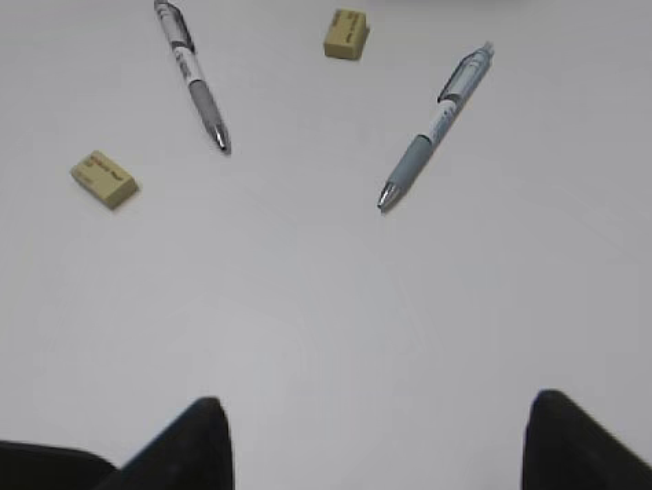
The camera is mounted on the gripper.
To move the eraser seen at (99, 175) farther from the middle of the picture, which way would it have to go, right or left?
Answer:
Left.
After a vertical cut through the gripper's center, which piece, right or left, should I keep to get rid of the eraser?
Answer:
Right.
